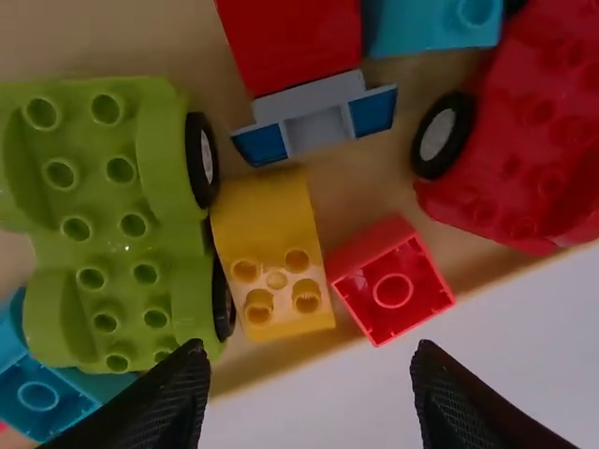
front-most of the red block at pixel <391, 281>, the spot at pixel <559, 95>	The spot at pixel <559, 95>.
larger camera distance the spot at pixel <101, 161> or the spot at pixel <386, 295>	The spot at pixel <386, 295>.
dist the spot at pixel <114, 65> to the red block at pixel <391, 281>	0.113 m.
the spot at pixel <480, 55> depth	0.116 m.
the spot at pixel <369, 391> camera depth	0.168 m.
the spot at pixel <114, 65> camera range	0.112 m.
the spot at pixel <353, 388> z-depth	0.167 m.
